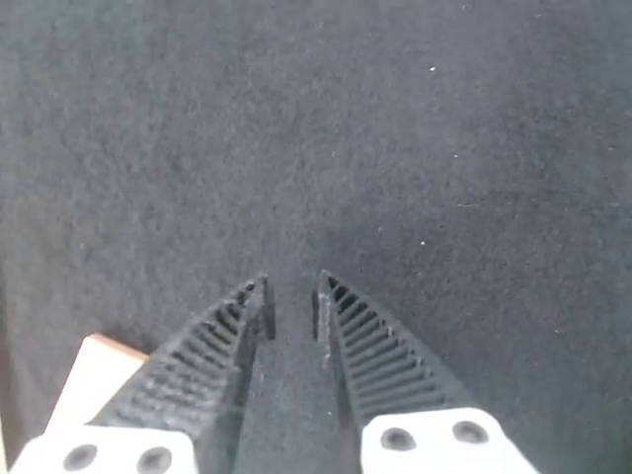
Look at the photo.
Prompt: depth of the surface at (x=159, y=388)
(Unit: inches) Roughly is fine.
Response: Depth: 3 in.

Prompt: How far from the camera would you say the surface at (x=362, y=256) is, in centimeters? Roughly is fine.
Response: It's about 16 cm away.

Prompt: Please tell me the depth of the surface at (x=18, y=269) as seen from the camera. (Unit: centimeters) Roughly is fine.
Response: It's about 16 cm away.

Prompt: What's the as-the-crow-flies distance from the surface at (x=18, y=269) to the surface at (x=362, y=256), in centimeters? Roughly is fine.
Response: Around 12 cm.

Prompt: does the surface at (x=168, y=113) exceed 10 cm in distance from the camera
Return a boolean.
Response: True

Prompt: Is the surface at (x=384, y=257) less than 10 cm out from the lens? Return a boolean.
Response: False

